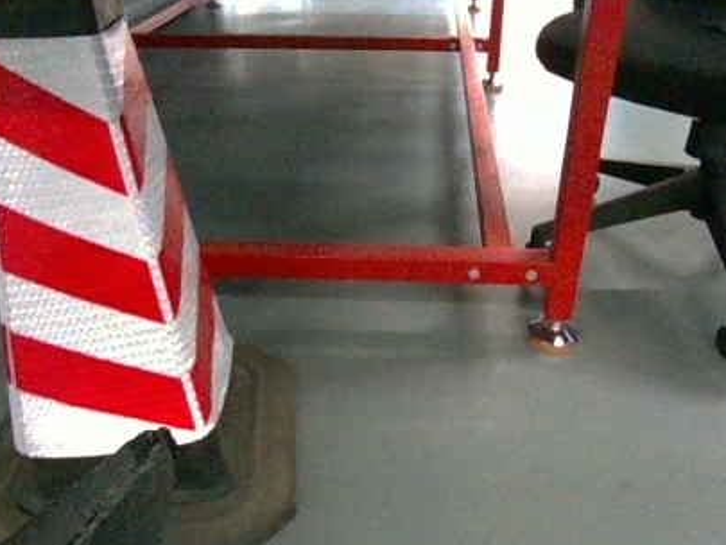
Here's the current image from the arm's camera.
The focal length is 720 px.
Tell me the distance from the camera to the spot at (20, 501). Answer in cm. Number only. -> 78
Next: the spot at (612, 241) or the spot at (463, 515), which is closer to the camera? -> spot at (463, 515)
Estimate the distance from the camera to the spot at (131, 298). Answer in cm. Number only. -> 69
In three-dimensional space, how far apart are the spot at (20, 501) and the spot at (38, 121), in cm? Number only. -> 42
What distance is the spot at (38, 121) from the camera at, in cm? Number only. -> 62
